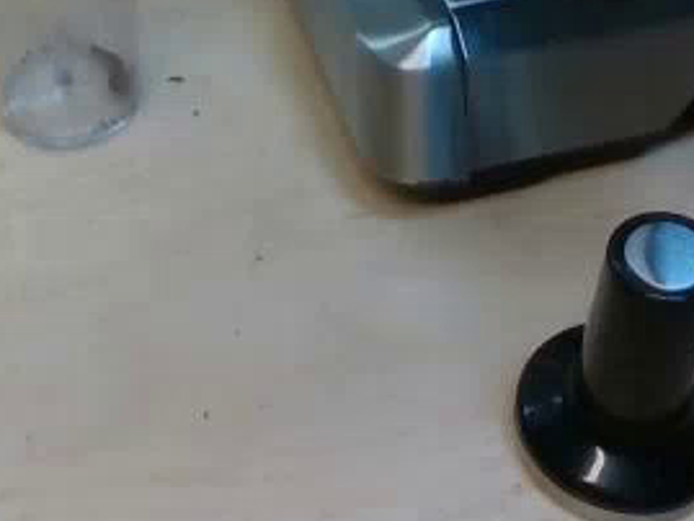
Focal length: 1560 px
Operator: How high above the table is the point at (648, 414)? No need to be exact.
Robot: It's 23 millimetres up.
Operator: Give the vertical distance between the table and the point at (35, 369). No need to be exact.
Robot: It's 0 millimetres up.
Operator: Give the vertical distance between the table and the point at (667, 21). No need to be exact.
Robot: Its height is 50 millimetres.
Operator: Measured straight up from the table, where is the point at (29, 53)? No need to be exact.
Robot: Its height is 35 millimetres.
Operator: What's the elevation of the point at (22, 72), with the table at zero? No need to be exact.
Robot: Its height is 26 millimetres.
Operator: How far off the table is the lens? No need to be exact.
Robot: The camera is at 319 millimetres.
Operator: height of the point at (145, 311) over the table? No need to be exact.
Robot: Its height is 0 millimetres.
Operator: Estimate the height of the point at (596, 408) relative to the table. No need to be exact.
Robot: It's 19 millimetres up.
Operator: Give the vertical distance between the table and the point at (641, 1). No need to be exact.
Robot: It's 53 millimetres up.
